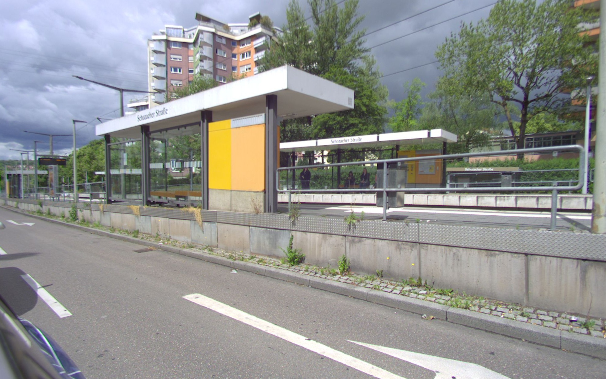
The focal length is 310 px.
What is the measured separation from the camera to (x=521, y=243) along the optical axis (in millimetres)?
3480

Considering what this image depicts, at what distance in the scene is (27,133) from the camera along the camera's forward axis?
44.0 meters

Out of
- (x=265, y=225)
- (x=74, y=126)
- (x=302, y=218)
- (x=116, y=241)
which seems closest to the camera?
(x=302, y=218)

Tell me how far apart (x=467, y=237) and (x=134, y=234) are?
988 centimetres

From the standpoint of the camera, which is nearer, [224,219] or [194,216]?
[224,219]

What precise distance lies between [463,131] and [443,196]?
878 inches

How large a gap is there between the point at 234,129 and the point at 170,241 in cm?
376

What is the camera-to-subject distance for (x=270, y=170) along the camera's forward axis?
6232mm

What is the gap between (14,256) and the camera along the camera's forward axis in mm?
7488

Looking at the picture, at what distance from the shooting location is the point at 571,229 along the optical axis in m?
3.39

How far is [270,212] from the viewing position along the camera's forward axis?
6275 mm

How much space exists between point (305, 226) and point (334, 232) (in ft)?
2.08

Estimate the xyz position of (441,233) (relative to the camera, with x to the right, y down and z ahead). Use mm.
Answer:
(1840, 570, 4062)

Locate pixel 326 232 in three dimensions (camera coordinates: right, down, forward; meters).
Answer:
(0.47, 0.73, 5.33)

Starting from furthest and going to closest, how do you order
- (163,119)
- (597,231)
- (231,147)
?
(163,119) > (231,147) > (597,231)

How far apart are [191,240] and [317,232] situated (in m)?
4.17

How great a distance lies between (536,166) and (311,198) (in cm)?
1500

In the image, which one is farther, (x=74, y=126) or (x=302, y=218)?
(x=74, y=126)

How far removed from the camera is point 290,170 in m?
5.91

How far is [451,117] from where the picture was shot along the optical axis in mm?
33907

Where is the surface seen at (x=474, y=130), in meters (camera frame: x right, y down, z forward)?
(18.85, -6.03, 33.74)

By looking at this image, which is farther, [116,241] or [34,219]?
[34,219]

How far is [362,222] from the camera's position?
15.8 ft
